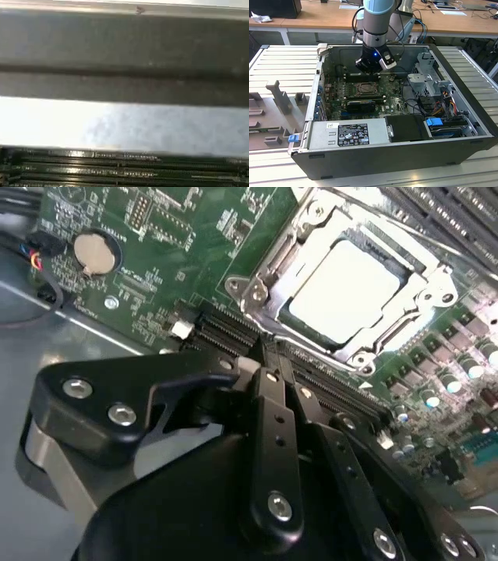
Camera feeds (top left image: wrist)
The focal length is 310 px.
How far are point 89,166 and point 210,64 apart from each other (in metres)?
0.159

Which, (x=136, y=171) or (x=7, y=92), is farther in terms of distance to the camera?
(x=136, y=171)

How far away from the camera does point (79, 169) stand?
0.190 m

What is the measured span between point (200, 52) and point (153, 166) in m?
0.152

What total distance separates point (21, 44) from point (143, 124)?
0.019 meters

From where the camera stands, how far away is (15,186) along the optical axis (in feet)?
0.627

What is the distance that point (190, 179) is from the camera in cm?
18.1

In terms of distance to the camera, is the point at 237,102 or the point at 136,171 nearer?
the point at 237,102

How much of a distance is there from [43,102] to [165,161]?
0.493 ft

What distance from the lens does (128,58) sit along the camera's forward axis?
0.042m

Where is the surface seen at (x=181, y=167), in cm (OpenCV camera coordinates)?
(3.4, 4.4, 18.2)

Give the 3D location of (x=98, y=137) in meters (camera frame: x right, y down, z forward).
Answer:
(-0.003, 0.006, 0.042)

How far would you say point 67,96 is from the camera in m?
0.043

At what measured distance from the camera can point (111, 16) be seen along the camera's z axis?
1.67 inches

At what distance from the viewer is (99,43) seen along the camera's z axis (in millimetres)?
42

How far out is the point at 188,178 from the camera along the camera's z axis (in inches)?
7.12

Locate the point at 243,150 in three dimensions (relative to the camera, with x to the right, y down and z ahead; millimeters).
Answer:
(16, 8, 40)

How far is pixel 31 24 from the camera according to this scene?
4.4 cm

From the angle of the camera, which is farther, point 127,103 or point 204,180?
point 204,180

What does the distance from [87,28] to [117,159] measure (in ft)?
0.502
